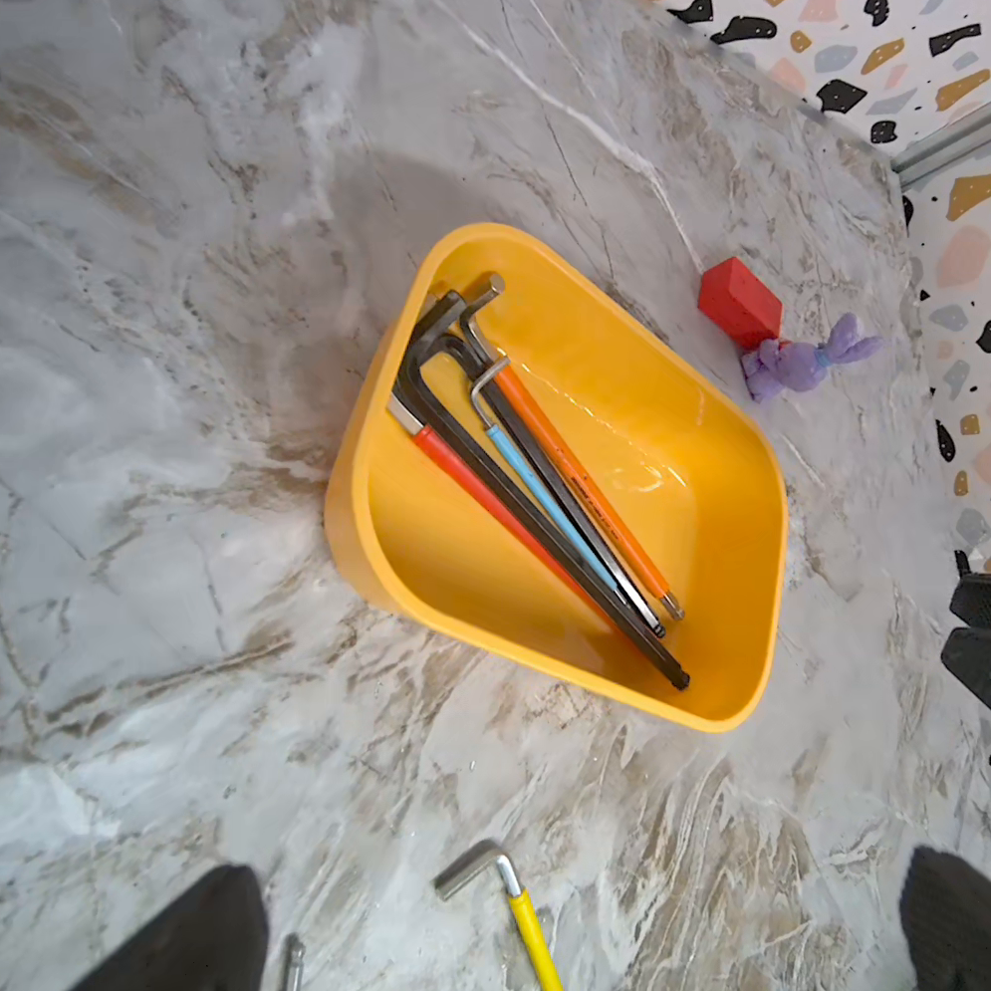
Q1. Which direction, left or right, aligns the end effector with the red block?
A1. right

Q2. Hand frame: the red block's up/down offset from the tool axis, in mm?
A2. up 2

